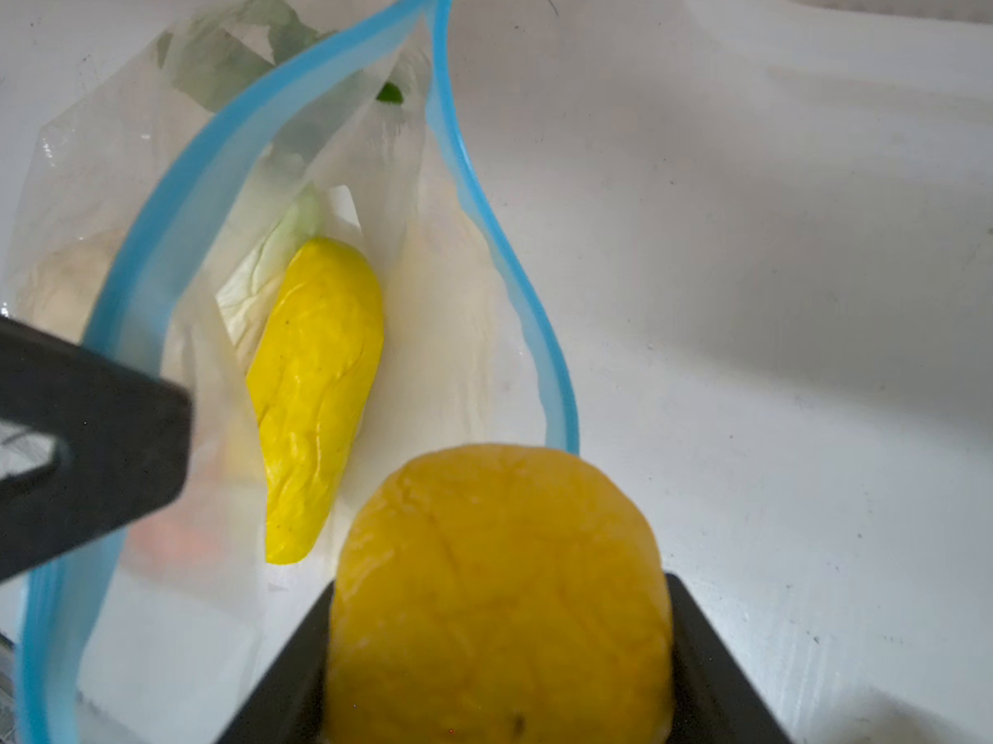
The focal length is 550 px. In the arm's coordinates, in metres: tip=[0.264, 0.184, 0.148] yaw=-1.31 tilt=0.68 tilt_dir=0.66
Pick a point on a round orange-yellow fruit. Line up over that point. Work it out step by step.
Round orange-yellow fruit: at (498, 627)
Going straight down, the gripper lands at: (494, 608)
Error right in the image: about 0.009 m
Error up in the image: about 0.008 m (measured in the arm's xy plane; from this camera angle, the point appears below the landing spot)
Image right, in the arm's axes = (cos(yaw), sin(yaw)) = (cos(-1.31), sin(-1.31)) = (0.258, -0.966)
Image up, in the arm's axes = (-sin(yaw), cos(yaw)) = (0.966, 0.258)
Move = error right * image right + error up * image up = 0.009 * (0.258, -0.966) + 0.008 * (0.966, 0.258) = (0.010, -0.007) m
Goal = tip + move = (0.264, 0.184) + (0.010, -0.007) = (0.274, 0.177) m
Length of the move = sqrt(0.010^2 + (-0.007)^2) = 0.012 m
Lined up before moving (within 0.02 m)? 0.012 < 0.02, so yes
